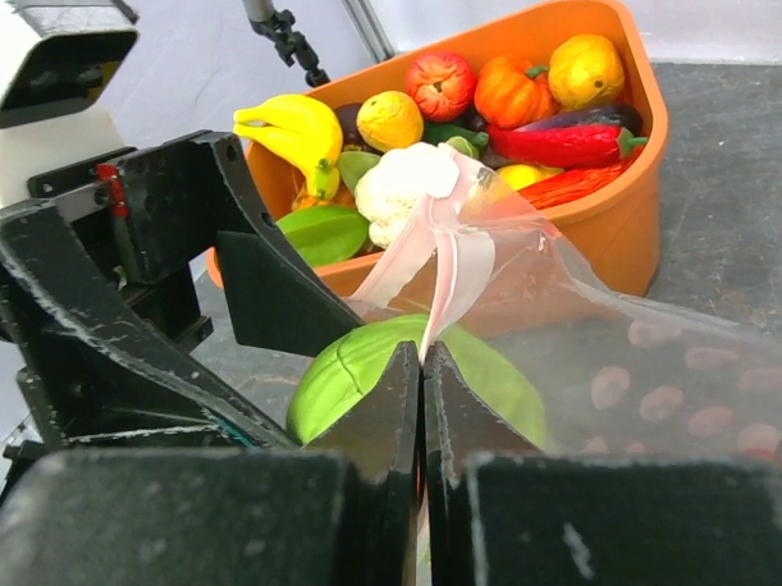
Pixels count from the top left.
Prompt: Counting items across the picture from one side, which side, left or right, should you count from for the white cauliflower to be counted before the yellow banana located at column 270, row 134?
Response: right

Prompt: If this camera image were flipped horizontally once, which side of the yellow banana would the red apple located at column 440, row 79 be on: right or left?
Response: left

